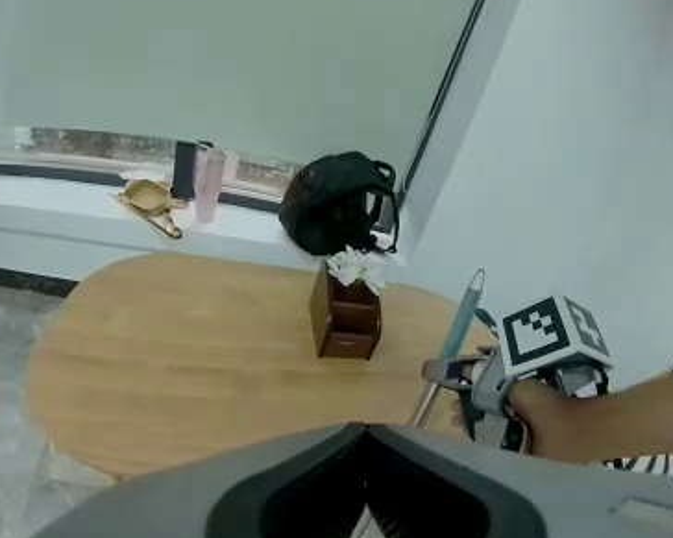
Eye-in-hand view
Operator: Based on this photo, what's the distance between the spot at (387, 217) and the spot at (405, 402)? Measure in centimetres. Round it. Digits only.
Robot: 98
Operator: What's the depth to the spot at (470, 174)? Measure in centimetres. Round it. Digits only.
Robot: 95
Operator: Give me the depth of the spot at (439, 139). Measure in centimetres. Round it. Digits only.
Robot: 102
Operator: Could you estimate how far the spot at (378, 416) is from the camera? Measure in centimetres. Round it. Digits only.
Robot: 39
Operator: I want to know how far the spot at (387, 217) is from the camera. Measure in centimetres. Round it. Digits only.
Robot: 129
Operator: Measure the straight-line distance from the spot at (439, 139) to the spot at (378, 416). Measure in centimetres. Round it. Digits only.
Robot: 104
